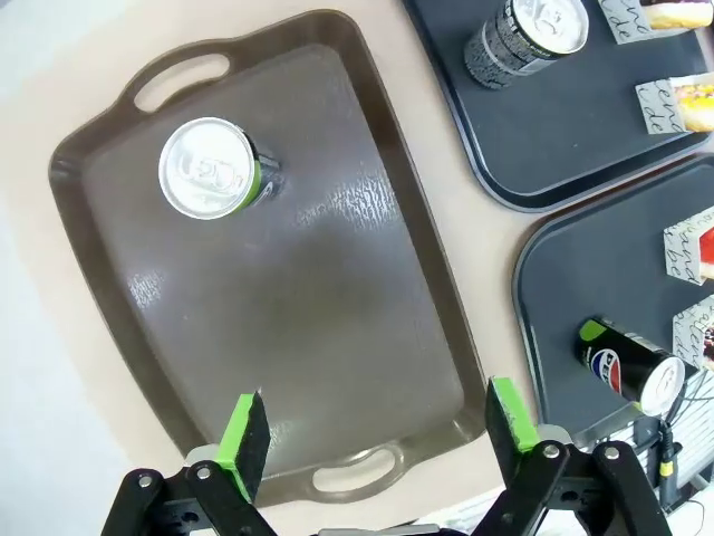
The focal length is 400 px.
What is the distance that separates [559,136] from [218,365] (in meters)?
0.363

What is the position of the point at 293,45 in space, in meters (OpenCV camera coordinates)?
(-0.055, -0.189, 0.272)

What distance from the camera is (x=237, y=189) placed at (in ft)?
0.622

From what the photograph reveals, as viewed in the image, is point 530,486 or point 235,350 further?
point 235,350

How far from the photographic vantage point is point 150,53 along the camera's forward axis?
0.869 ft

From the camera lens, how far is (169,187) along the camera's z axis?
7.33 inches

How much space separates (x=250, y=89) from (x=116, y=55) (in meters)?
0.135

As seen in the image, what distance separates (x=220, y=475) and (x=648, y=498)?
0.343 feet

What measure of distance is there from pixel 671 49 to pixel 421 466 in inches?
20.86

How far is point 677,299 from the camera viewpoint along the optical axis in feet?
1.198

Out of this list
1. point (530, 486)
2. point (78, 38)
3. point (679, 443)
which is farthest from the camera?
point (679, 443)

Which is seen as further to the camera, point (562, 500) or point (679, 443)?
point (679, 443)

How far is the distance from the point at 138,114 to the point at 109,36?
91mm

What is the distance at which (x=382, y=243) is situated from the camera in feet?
1.053

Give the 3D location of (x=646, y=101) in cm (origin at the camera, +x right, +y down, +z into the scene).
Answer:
(27.3, -18.2, 29.3)

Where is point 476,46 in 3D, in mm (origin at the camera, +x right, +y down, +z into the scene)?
(84, -180, 255)

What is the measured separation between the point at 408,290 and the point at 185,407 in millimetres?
235

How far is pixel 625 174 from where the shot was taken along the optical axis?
32.1 centimetres

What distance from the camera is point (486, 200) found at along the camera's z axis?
1.055 ft

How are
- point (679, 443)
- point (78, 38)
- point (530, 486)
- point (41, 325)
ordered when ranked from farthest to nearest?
point (679, 443) → point (41, 325) → point (78, 38) → point (530, 486)

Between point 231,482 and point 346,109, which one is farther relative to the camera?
point 346,109

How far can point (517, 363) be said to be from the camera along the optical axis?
14.31 inches

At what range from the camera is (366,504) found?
15.61 inches
